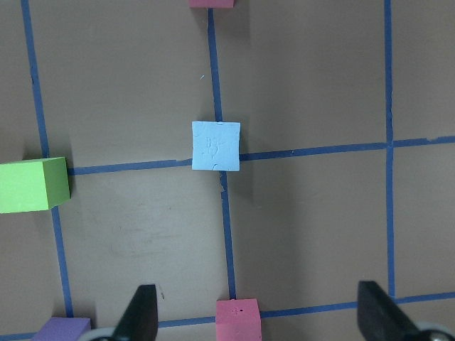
**Would the green cube @ [32, 185] need to move right or left in this photo to end up aligned with the gripper?
(a) left
(b) right**
b

**The green cube @ [32, 185]: which way does the pink cube @ [238, 320] have to move to get there, right or left?
(a) right
(b) left**
b

**When the pink cube @ [238, 320] is moved to the green cube @ [32, 185], is the motion up or down in the image?
(a) down
(b) up**
b

**Would a 550 mm advance along the gripper axis leave the fingertips short of the level of the green cube @ [32, 185]?
(a) No
(b) Yes**
a

